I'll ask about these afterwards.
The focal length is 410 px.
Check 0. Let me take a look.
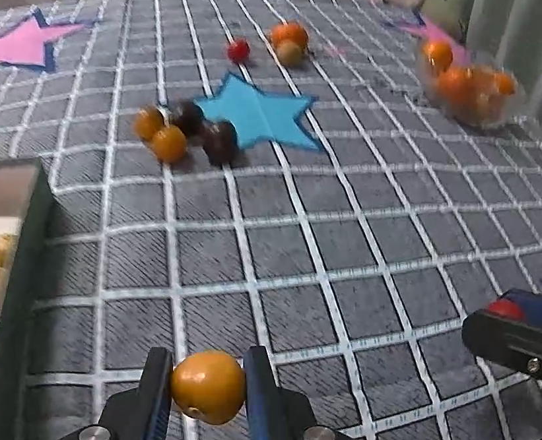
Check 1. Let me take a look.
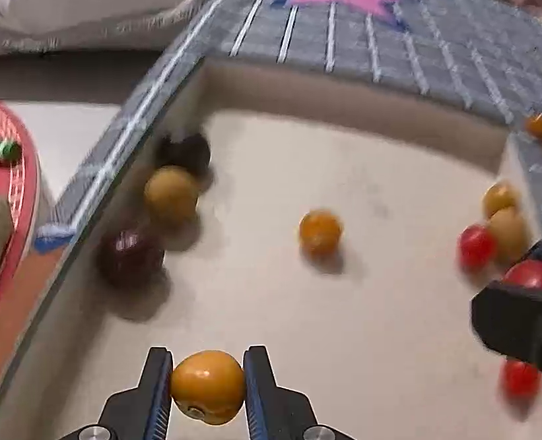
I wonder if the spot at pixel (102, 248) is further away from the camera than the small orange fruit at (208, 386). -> Yes.
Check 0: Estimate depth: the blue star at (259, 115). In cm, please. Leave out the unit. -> 31.9
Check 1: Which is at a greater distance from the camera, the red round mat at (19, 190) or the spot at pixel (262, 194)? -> red round mat at (19, 190)
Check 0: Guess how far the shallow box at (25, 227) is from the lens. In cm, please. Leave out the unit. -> 17.7
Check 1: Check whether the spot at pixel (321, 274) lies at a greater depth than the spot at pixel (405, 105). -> No.
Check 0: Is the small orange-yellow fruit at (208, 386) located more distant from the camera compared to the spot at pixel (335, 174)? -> No.
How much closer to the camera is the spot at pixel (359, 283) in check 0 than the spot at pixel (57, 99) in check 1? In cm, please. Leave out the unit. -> 92.4
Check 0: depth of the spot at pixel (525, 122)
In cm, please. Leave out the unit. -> 40.6
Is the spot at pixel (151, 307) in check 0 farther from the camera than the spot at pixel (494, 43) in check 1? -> No.
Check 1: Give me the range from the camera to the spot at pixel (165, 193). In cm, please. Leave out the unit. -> 17.9
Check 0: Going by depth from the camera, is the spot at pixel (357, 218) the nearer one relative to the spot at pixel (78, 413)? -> No.
